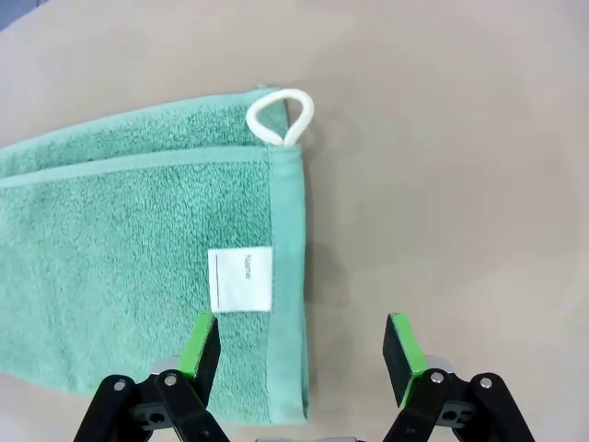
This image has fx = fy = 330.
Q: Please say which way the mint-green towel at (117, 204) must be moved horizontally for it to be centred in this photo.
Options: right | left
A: right
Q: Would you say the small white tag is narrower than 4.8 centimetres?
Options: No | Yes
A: Yes
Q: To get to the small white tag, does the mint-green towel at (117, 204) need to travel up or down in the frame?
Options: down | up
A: down
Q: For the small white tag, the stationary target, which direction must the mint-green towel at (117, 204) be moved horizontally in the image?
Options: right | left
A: right
